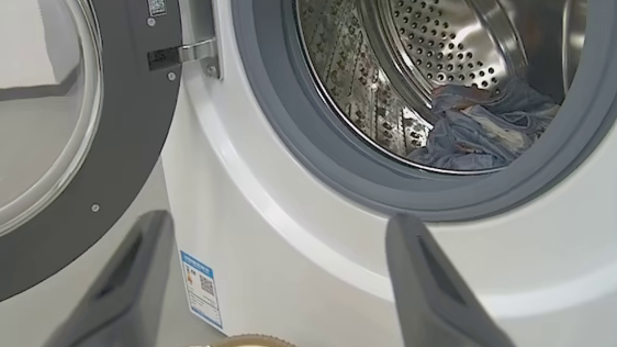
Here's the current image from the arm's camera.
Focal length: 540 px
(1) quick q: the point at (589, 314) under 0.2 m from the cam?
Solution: nope
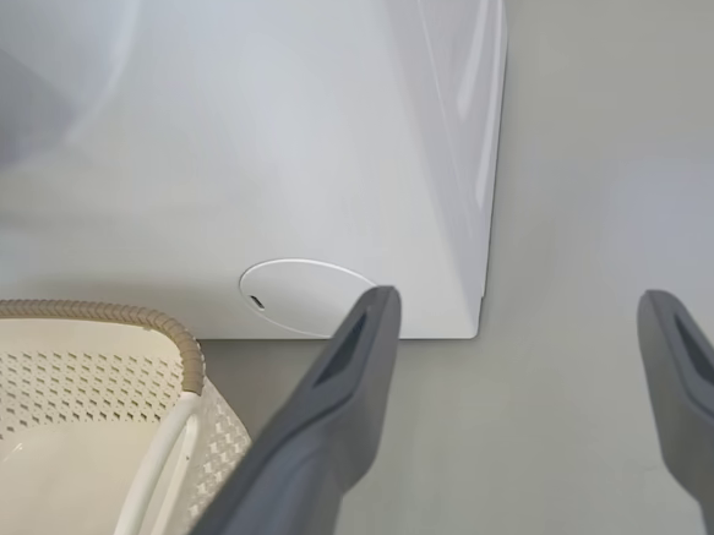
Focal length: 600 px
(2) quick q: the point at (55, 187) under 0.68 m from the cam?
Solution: yep
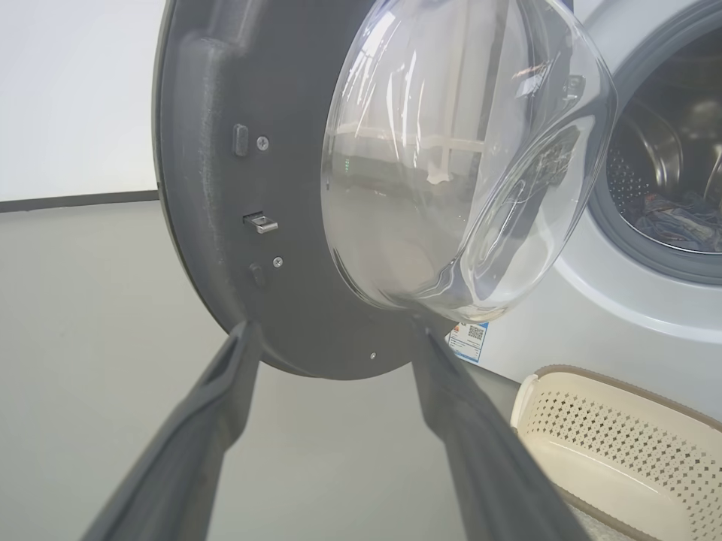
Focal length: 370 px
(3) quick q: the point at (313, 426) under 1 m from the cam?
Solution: yep
